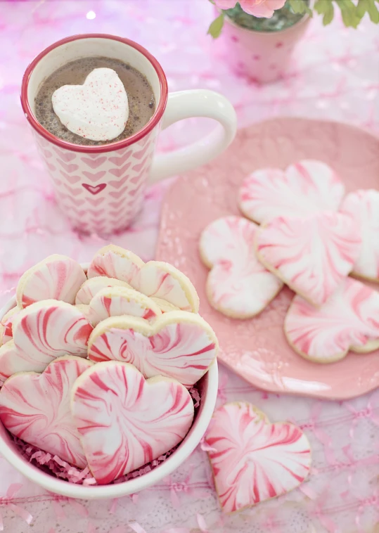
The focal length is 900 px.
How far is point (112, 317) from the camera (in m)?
0.531
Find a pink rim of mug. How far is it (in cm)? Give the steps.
Location: (101, 147)
Edges: (21, 102), (167, 95)
Apparent size = √((167 - 21)² + (102 - 95)²) = 146 px
True size ≈ 9.5 cm
Distance from the camera = focal length × true size / apparent size = 900 × 9.5 / 146 = 58.6 cm
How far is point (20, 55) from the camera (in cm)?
77.8
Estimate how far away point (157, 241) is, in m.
0.684
